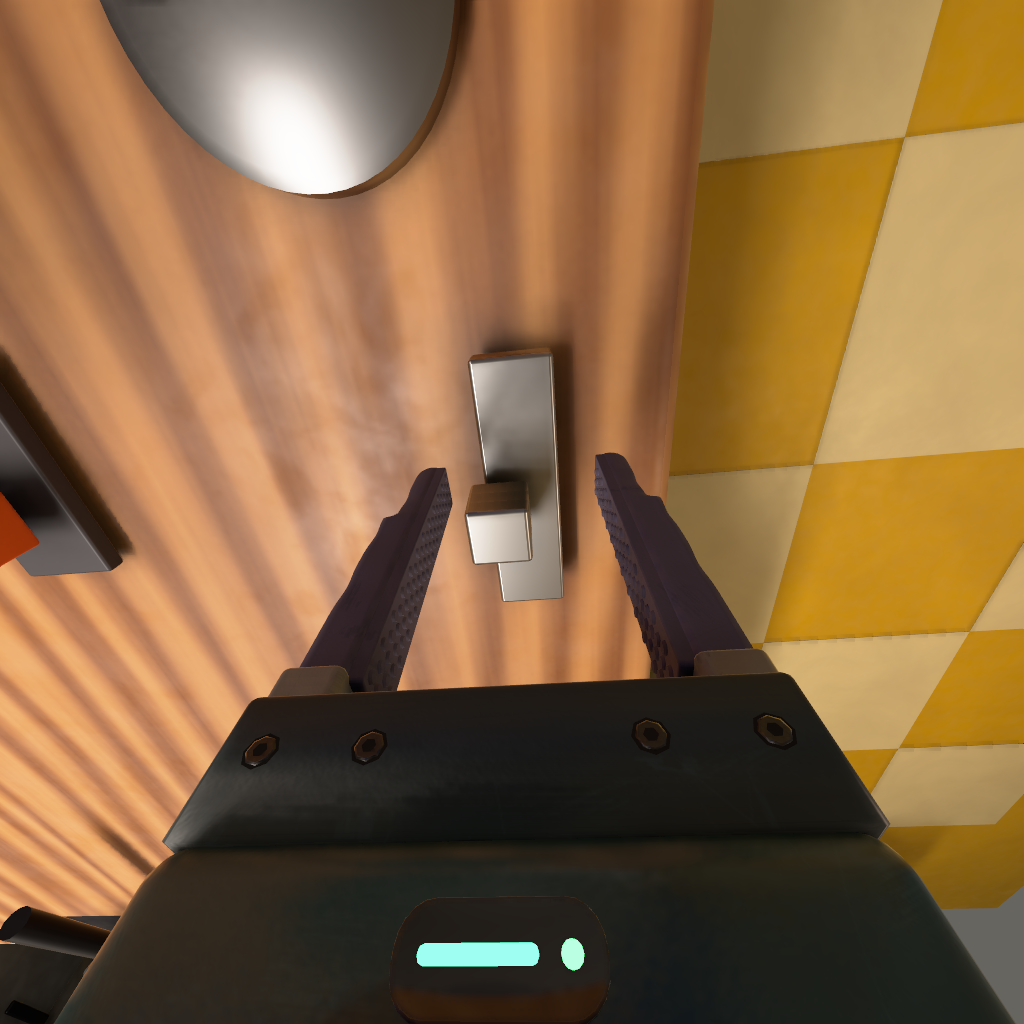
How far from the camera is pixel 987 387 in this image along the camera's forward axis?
3.465 ft

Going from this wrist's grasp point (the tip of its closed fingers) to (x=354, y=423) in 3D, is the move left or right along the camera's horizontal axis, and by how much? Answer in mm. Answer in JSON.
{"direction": "left", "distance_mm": 81}

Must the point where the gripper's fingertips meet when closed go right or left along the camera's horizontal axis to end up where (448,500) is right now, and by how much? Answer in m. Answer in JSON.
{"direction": "left", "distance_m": 0.029}

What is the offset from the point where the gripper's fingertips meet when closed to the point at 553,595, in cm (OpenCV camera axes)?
(1.9, 5.9, 6.2)

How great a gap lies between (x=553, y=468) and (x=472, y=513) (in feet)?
0.157

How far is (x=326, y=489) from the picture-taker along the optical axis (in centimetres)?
22.4

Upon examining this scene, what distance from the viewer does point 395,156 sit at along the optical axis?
0.145 meters

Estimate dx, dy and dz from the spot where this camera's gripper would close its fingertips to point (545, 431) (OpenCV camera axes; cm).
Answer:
(1.1, -2.2, 1.5)

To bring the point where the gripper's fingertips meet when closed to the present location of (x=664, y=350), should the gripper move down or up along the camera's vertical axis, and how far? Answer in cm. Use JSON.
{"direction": "up", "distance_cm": 5.9}

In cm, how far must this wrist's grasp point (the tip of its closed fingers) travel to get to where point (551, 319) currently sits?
7.3

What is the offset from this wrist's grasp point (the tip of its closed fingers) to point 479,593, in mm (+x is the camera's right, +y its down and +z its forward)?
(-24, 63, 90)

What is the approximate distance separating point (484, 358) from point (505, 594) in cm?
12.3

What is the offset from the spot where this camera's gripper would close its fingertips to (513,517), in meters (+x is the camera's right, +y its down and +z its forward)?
(-0.003, 0.015, -0.002)

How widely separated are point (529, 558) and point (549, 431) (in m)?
0.056

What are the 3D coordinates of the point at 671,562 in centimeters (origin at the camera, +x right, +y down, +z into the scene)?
(3.8, 1.2, 9.9)

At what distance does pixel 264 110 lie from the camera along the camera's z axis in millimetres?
137

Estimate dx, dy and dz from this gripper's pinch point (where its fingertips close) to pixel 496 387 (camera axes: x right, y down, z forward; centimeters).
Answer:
(-1.0, -3.9, 0.6)

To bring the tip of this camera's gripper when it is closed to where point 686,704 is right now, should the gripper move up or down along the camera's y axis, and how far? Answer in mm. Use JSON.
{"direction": "down", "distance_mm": 39}

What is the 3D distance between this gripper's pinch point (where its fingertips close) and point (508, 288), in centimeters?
8.1

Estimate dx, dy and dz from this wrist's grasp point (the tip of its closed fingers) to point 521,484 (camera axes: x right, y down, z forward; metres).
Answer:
(0.000, 0.001, 0.016)
